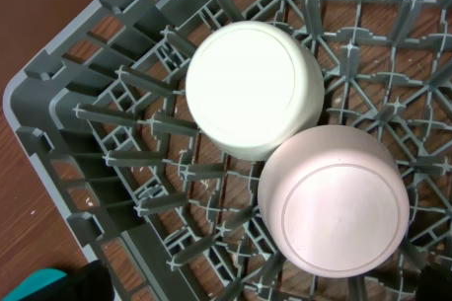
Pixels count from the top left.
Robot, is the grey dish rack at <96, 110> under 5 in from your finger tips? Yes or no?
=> No
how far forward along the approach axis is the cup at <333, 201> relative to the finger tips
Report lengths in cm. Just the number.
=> 11.5
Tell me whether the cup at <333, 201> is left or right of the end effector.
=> right
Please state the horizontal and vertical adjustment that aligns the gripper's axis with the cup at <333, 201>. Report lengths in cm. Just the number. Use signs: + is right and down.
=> (4.6, 4.4)
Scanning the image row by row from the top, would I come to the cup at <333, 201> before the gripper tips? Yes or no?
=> Yes
